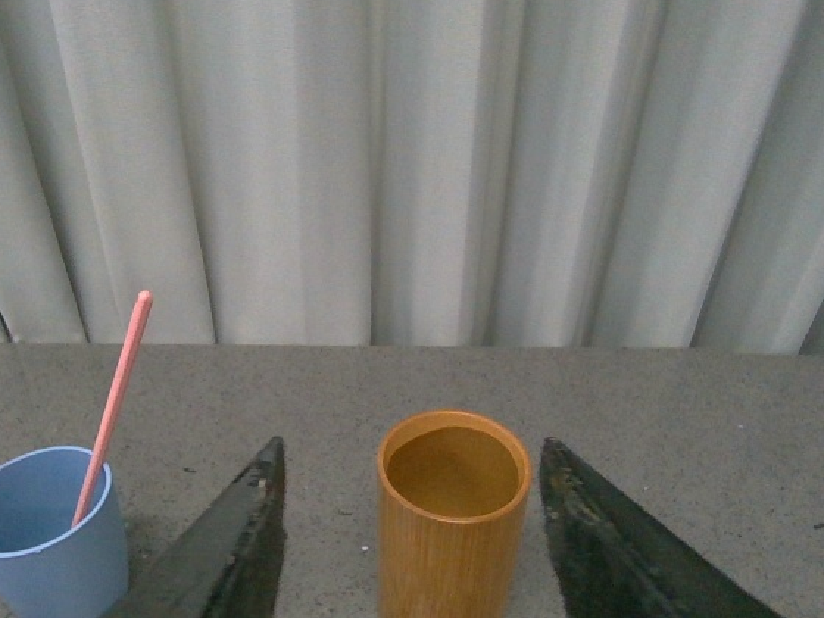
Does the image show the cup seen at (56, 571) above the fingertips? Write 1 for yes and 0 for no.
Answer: 0
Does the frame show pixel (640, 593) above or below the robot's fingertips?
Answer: Below
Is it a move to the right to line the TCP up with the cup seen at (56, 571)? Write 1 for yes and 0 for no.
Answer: 0
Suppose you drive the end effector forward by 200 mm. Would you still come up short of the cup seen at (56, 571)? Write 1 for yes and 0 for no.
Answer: 0
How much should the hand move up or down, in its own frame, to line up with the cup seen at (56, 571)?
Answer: Down by 183 mm
